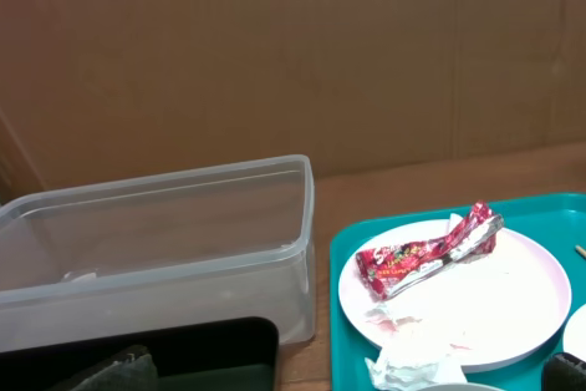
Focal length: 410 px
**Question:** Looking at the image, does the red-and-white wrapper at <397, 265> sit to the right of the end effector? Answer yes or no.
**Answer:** yes

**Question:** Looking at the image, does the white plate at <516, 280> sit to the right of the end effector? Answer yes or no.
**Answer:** yes

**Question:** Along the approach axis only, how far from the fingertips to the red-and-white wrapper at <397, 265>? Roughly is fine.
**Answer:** Along the gripper's pointing direction, the red-and-white wrapper at <397, 265> lies ahead of the fingertips by 23 centimetres.

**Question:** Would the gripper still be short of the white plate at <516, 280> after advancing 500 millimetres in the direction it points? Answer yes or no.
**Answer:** no

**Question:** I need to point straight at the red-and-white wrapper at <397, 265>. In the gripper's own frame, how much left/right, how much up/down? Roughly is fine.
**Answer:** The sideways and vertical offset from the gripper's axis to the red-and-white wrapper at <397, 265> is 4 centimetres to the right and 11 centimetres down.

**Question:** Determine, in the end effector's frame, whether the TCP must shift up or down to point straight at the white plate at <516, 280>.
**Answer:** For pointing at the white plate at <516, 280>, the required vertical shift in the gripper's frame is down.

